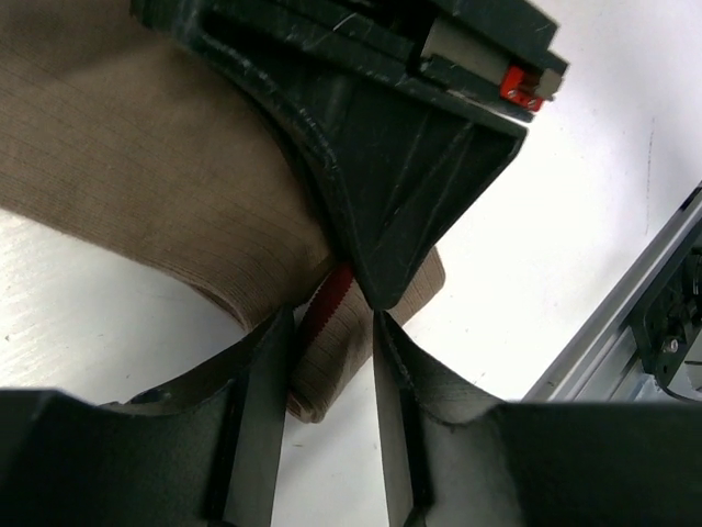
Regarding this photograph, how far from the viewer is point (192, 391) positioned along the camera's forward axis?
0.254 ft

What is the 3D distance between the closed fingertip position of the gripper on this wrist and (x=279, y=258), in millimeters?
33

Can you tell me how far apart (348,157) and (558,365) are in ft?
0.745

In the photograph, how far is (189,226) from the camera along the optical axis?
151mm

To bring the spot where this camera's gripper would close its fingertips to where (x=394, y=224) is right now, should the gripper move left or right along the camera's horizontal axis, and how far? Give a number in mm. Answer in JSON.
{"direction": "right", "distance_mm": 20}

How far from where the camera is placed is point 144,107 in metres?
0.143

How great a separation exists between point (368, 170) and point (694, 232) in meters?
0.403

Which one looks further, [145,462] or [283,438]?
[283,438]

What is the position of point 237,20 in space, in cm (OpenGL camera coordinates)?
(-2.0, 4.3, -7.5)

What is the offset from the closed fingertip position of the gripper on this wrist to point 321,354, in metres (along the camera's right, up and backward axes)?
(-0.004, -0.013, 0.000)

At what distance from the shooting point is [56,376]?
0.129 meters

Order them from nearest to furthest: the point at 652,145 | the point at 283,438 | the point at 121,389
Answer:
the point at 121,389
the point at 283,438
the point at 652,145

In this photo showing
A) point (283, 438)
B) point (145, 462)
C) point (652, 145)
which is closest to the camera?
point (145, 462)

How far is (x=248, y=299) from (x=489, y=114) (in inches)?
3.93

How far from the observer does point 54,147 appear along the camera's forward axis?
12.9cm

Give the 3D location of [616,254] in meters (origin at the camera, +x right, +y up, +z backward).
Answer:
(0.199, 0.009, -0.316)

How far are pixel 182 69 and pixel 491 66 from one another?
103 millimetres

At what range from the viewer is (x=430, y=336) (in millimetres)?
212

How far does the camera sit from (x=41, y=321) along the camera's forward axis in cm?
12.8

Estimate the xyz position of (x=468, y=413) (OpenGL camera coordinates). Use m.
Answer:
(0.018, -0.022, -0.065)

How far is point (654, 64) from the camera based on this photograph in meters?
0.359

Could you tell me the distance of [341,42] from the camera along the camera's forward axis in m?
0.086

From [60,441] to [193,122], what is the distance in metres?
0.135

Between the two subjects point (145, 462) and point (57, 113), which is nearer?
point (145, 462)

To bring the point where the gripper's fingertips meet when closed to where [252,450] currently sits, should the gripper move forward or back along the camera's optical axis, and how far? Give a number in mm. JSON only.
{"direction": "back", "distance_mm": 58}

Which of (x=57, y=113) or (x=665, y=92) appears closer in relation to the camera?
(x=57, y=113)

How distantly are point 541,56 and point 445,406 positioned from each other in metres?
0.090
